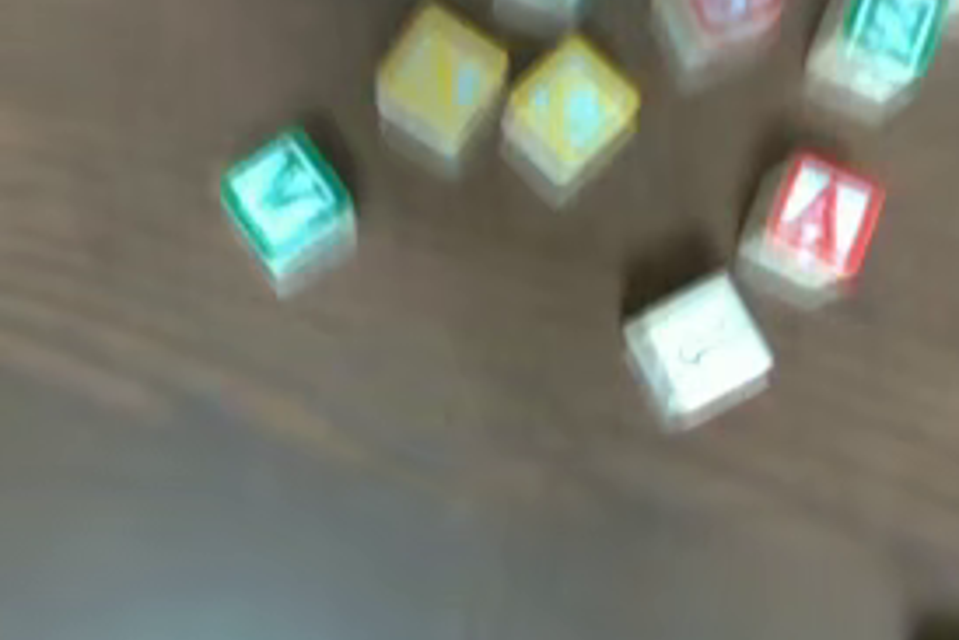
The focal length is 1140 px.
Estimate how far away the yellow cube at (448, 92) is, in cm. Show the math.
Actual span ~ 3.5 cm
Edges: (389, 57), (488, 116)
Span in the image = sqrt((488 - 389)**2 + (116 - 57)**2) = 115 px
Distance from the camera = focal length * actual span / span in the image = 1140 * 3.5 / 115 = 34.7 cm
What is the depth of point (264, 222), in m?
0.326
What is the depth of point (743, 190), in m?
0.370
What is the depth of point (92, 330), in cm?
34.5
